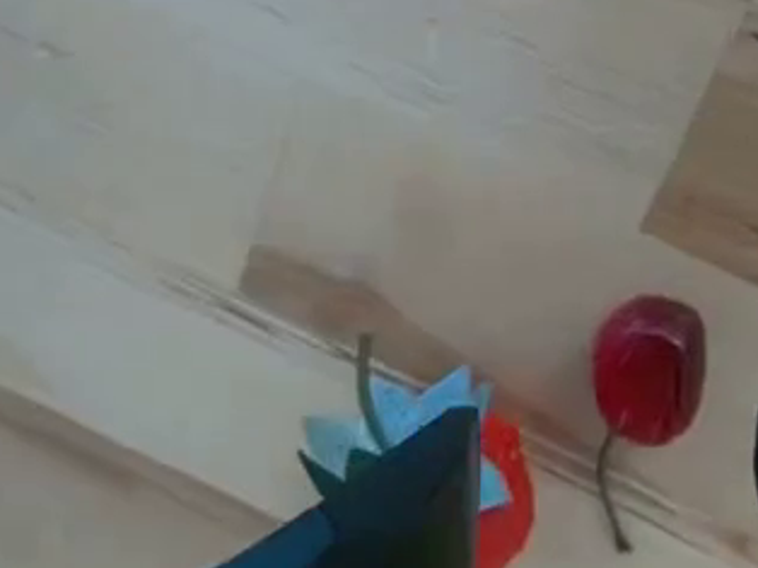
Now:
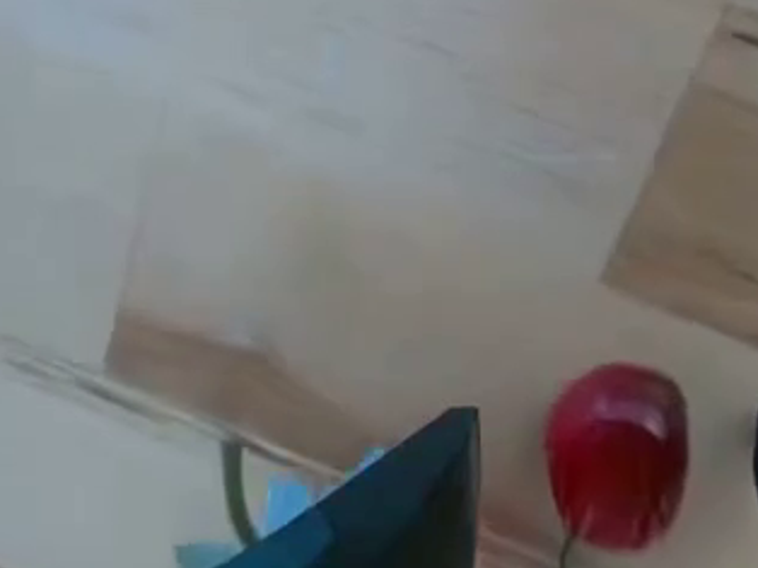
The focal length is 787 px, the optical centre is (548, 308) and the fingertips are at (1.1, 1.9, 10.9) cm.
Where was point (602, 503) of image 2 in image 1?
[634, 406]
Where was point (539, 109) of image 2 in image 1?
[593, 90]
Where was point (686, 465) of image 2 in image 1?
[704, 375]
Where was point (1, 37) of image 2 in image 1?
[176, 24]
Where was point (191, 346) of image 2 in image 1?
[308, 276]
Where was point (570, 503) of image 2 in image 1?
[609, 405]
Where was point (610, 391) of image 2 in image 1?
[644, 316]
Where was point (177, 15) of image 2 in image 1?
[314, 10]
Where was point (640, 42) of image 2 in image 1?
[678, 39]
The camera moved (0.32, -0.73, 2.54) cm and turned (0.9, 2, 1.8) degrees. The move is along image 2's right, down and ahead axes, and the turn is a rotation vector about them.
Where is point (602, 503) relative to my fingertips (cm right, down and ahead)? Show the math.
Match in image 1: (634, 406)
Lens distortion: small
Without the rotation = (634, 406) rotated by (-0.9, -2, -1.8) degrees = (610, 416)
Parallax in y = 416 - 503 = -87 px
Pixels from centre = 416 - 308 = 108 px
Depth = (focal length · move down - pixels from centre · move ahead) / parallax = (787 · (-0.73) - 108 · 2.54) / (-87) = (-574.51 - 274.32) / (-87) = -848.83 / (-87) = 9.8 cm
Right of the camera = (x - centre x) · depth / focal length = (602 - 548) · 9.8 / 787 = 0.7 cm
Down from the camera = (y - centre y) · depth / focal length = (503 - 308) · 9.8 / 787 = 2.4 cm
From the fingertips = (right, down, depth) - fingertips = (0.7, 2.4, 9.8) - (1.1, 1.9, 10.9) = (-0.4, 0.5, -1.1) cm
Would closing now pinch that exact spot? yes
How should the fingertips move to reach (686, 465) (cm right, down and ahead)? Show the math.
Match in image 1: (704, 375)
Lens distortion: small
Without the rotation = (704, 375) rotated by (-0.9, -2, -1.8) degrees = (678, 383)
Parallax in y = 383 - 465 = -82 px
Pixels from centre = 383 - 308 = 75 px
Depth = (focal length · move down - pixels from centre · move ahead) / parallax = (787 · (-0.73) - 75 · 2.54) / (-82) = (-574.51 - 190.5) / (-82) = -765.01 / (-82) = 9.3 cm
Right of the camera = (x - centre x) · depth / focal length = (686 - 548) · 9.3 / 787 = 1.6 cm
Down from the camera = (y - centre y) · depth / focal length = (465 - 308) · 9.3 / 787 = 1.9 cm
From the fingertips = (right, down, depth) - fingertips = (1.6, 1.9, 9.3) - (1.1, 1.9, 10.9) = (0.5, 0.0, -1.6) cm
Would closing now pinch that exact spot? yes
